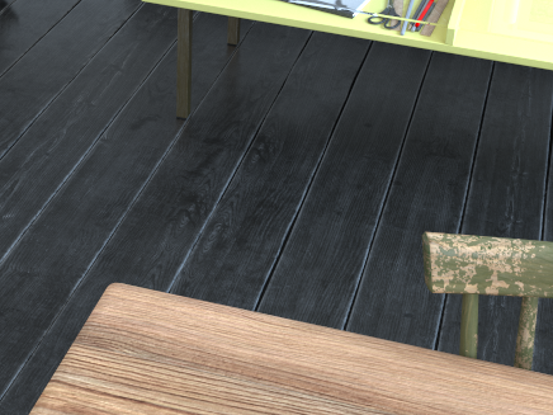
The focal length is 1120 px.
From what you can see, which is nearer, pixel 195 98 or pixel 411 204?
pixel 411 204

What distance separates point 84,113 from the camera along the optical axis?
2.74m

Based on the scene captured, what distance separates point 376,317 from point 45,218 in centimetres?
73

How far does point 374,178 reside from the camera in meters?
2.57

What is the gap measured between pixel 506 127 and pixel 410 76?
1.08 feet

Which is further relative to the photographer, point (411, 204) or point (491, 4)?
point (491, 4)

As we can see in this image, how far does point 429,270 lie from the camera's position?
1002 mm

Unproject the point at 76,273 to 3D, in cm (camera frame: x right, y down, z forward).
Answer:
(-39, 13, 224)

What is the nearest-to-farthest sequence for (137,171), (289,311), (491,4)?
(289,311), (137,171), (491,4)

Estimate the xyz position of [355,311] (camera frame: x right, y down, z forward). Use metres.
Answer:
(0.15, 0.20, 2.19)

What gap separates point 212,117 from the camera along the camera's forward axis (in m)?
2.75

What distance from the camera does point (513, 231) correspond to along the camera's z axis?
243cm

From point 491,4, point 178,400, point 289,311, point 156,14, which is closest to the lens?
point 178,400

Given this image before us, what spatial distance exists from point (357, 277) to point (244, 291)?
0.76 feet

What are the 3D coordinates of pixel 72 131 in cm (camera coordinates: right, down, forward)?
(-48, -18, 267)

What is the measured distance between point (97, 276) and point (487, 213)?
86 centimetres

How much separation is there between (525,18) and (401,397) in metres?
11.2

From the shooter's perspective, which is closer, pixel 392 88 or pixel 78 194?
pixel 78 194

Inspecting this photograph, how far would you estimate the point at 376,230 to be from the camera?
244 centimetres

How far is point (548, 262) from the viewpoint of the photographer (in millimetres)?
1013

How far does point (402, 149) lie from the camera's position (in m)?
2.68

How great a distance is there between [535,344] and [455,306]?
17 cm

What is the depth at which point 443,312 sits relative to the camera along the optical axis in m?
2.23
